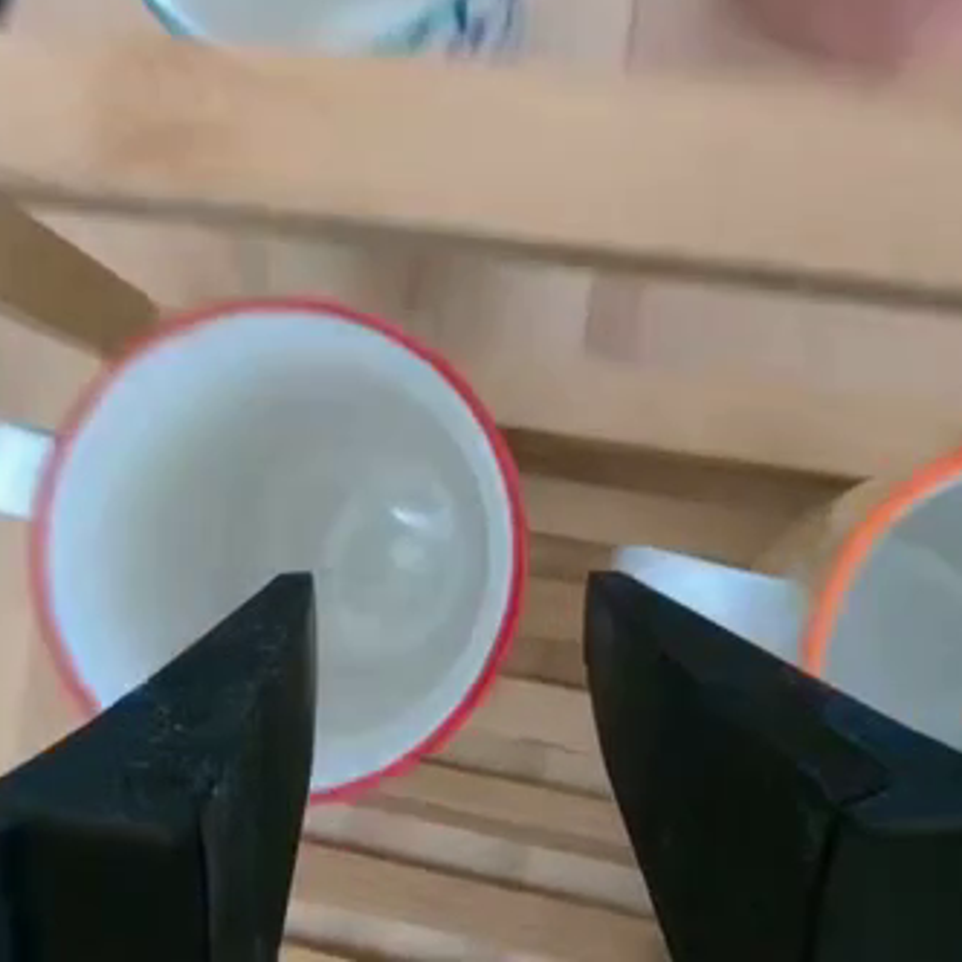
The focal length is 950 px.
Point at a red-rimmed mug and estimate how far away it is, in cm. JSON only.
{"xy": [279, 444], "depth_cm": 18.3}
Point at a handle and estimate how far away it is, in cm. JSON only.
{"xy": [15, 450], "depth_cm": 17.1}
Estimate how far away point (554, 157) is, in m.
0.09
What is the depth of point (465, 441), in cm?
15.7
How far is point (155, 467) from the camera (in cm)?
16.9
